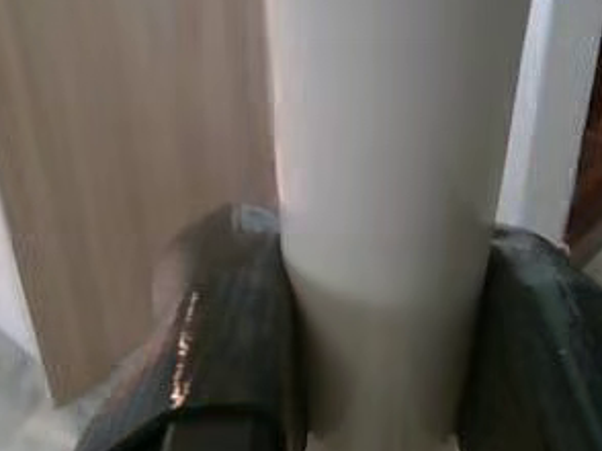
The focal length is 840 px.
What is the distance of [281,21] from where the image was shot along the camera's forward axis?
0.230 feet

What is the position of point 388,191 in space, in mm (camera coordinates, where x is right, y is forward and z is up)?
(8, 72, 3)

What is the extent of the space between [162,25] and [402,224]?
1.058m

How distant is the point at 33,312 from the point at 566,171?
2.369 ft

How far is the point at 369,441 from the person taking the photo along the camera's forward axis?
0.091m

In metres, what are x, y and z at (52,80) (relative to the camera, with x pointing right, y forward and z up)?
(-0.295, 0.994, 0.172)

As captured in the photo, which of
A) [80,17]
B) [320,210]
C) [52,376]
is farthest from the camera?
[52,376]

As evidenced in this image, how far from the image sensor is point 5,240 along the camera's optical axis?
1.046 meters

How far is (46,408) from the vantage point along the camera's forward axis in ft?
3.939

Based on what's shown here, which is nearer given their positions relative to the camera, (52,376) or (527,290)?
(527,290)

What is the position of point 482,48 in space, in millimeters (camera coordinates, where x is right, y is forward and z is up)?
(14, 66, 14)

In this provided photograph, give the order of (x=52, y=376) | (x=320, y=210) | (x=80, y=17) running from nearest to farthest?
(x=320, y=210)
(x=80, y=17)
(x=52, y=376)

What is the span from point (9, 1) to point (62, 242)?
31.9 centimetres

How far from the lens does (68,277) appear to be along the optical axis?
1.121 m

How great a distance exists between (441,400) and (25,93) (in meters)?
0.964

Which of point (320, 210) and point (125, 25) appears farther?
point (125, 25)

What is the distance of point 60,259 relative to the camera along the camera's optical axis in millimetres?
1097

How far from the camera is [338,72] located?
6.7 cm

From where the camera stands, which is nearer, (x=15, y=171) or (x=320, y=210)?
(x=320, y=210)

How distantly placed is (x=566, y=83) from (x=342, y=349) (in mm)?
981

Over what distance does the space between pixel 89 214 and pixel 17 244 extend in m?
0.104

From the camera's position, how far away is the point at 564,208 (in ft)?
3.748

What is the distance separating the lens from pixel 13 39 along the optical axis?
94.0 cm
